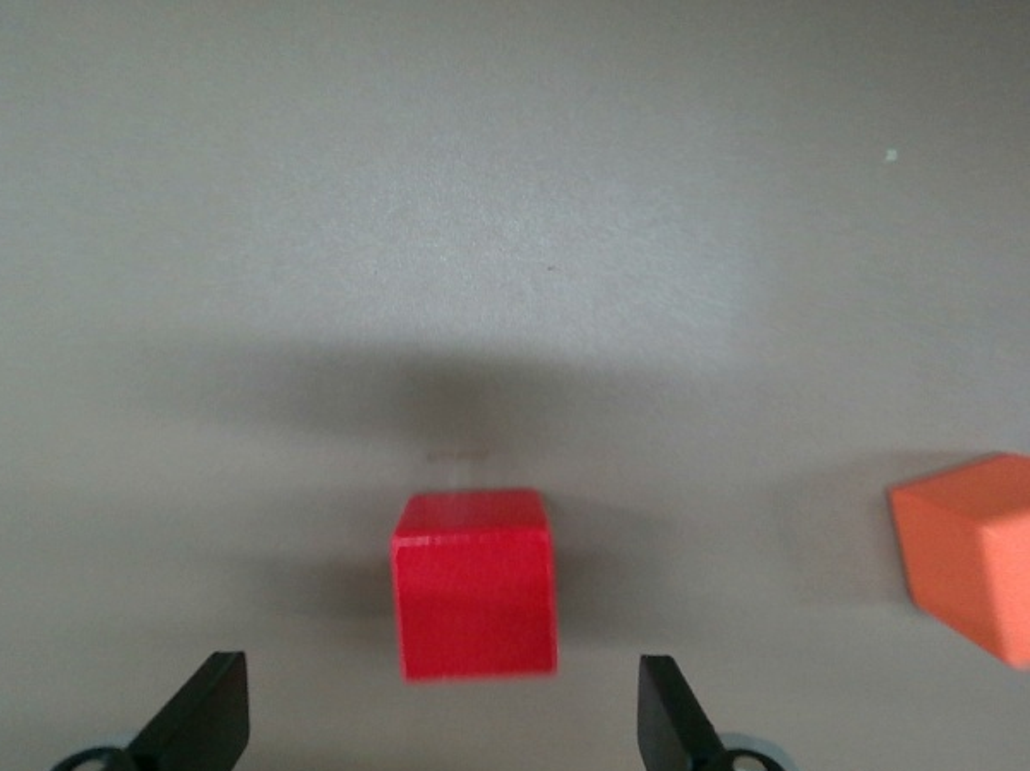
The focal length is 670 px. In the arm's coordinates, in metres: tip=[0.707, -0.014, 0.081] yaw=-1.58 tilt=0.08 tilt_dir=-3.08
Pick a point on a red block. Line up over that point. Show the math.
Red block: at (473, 585)
Spot straight below the gripper: (453, 589)
Offset right in the image ≈ 0.006 m
Offset up in the image ≈ 0.001 m
Image right, in the arm's axes = (cos(yaw), sin(yaw)) = (cos(-1.58), sin(-1.58)) = (-0.009, -1.000)
Image up, in the arm's axes = (-sin(yaw), cos(yaw)) = (1.000, -0.009)
Move = offset right · image right + offset up · image up = 0.006 · (-0.009, -1.000) + 0.001 · (1.000, -0.009) = (0.001, -0.006) m
Target = tip + move = (0.707, -0.014) + (0.001, -0.006) = (0.708, -0.020) m
Distance to move = √(0.001² + (-0.006)²) = 0.006 m
Lined up before the move (within 0.02 m)? 0.006 < 0.02, so yes
